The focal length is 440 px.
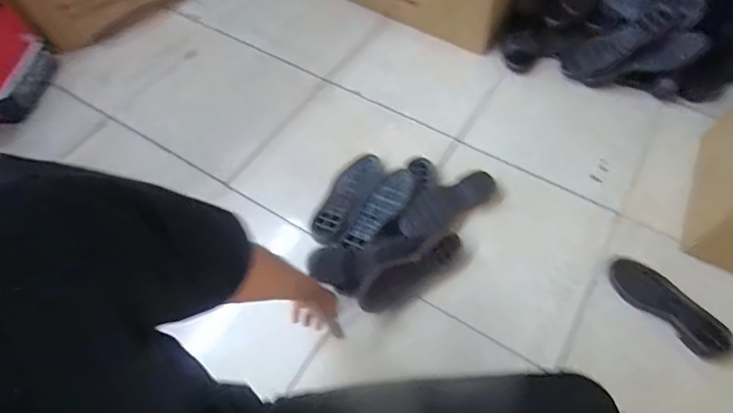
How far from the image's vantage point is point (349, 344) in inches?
32.76

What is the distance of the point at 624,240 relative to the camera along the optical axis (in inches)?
36.11

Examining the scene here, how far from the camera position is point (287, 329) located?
0.79 m

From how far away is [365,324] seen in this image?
840mm

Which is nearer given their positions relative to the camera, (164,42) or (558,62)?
(558,62)

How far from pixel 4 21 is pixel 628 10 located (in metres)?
1.52

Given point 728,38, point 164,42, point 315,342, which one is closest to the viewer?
point 315,342

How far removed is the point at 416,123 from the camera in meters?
1.13

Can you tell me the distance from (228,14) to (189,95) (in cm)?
29.0

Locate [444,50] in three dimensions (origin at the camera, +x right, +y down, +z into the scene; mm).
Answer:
(209, -420, 1169)

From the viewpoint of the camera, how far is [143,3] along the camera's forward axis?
4.441 ft

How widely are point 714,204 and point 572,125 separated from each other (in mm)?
364

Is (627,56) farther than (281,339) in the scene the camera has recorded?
Yes

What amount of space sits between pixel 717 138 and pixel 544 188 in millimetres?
357

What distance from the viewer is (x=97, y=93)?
52.79 inches

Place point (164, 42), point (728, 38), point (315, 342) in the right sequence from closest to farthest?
point (315, 342) < point (728, 38) < point (164, 42)

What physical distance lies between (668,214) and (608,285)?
0.833ft

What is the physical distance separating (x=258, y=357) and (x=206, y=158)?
0.92 m

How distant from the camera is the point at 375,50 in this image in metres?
1.21

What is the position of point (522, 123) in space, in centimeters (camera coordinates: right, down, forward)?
(38.7, -20.5, 107.0)

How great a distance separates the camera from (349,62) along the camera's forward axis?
123.3 centimetres

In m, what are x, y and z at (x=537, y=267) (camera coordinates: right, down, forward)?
(0.345, 0.123, 0.869)

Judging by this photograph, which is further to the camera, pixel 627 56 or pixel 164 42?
pixel 164 42
